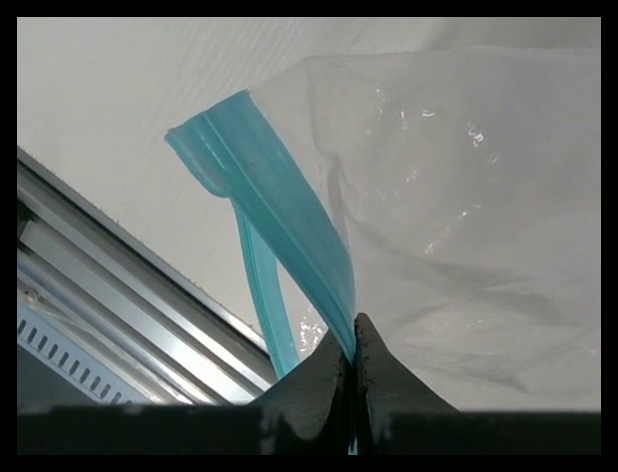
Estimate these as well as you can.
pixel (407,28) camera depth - 31 cm
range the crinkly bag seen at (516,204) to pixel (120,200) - 28 cm
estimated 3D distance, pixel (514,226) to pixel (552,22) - 12 cm
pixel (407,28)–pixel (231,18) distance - 11 cm
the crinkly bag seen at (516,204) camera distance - 29 cm
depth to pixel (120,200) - 39 cm
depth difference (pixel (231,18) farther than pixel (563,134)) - 6 cm
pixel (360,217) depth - 31 cm
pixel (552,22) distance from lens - 29 cm
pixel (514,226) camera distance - 29 cm
